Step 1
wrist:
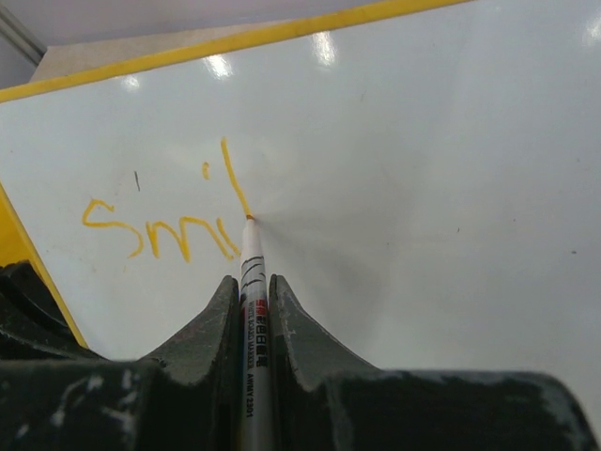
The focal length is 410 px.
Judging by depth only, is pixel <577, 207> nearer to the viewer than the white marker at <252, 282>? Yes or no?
No
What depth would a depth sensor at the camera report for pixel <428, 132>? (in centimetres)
16.2 cm
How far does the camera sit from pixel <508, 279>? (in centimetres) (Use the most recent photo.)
18.3 cm
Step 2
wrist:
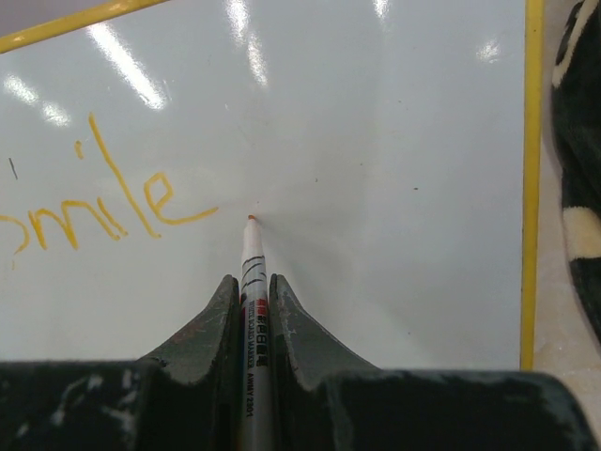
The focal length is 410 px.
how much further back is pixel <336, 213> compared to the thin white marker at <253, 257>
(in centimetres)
4.8 cm
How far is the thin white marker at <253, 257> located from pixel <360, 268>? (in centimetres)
7.7 cm
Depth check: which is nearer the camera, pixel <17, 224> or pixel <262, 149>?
Pixel <262, 149>
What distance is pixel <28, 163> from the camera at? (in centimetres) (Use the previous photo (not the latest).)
21.6 cm
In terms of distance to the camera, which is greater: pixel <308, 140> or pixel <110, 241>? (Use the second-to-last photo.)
Pixel <110, 241>
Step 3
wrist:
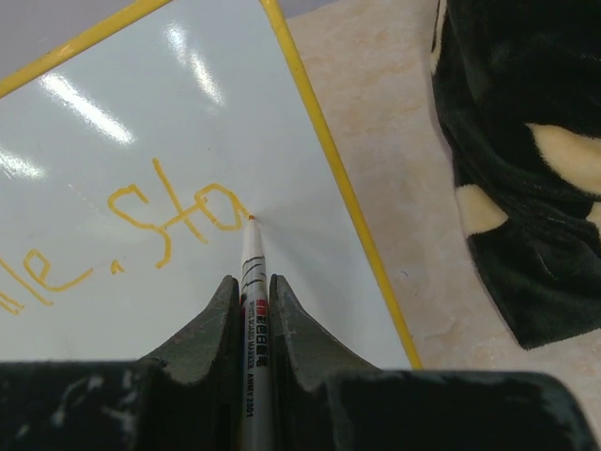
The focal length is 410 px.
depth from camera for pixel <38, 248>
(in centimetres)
20.6 cm
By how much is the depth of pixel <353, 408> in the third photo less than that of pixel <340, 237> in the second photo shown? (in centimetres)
16.9 cm
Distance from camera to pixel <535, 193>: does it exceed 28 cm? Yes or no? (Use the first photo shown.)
No
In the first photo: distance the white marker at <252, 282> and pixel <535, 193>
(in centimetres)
11.6 cm
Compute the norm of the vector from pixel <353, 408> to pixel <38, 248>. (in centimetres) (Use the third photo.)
22.6 cm
